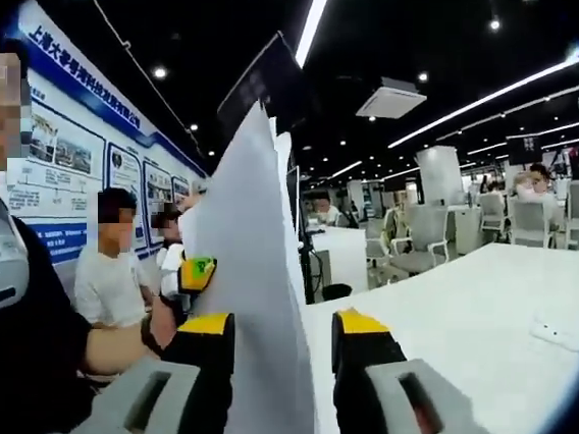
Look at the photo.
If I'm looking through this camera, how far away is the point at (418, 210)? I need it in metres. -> approximately 2.22 m
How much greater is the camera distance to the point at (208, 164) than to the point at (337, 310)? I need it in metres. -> approximately 4.82 m
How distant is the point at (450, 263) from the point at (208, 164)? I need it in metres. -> approximately 5.66 m
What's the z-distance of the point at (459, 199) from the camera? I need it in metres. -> approximately 4.87 m
